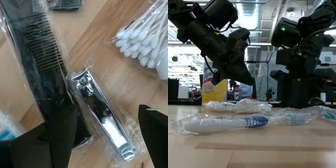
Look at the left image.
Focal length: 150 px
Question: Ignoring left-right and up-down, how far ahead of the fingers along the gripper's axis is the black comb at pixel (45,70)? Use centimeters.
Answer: 1.6cm

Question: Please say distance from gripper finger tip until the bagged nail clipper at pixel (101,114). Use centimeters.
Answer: 0.9cm

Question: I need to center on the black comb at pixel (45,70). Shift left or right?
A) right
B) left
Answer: B

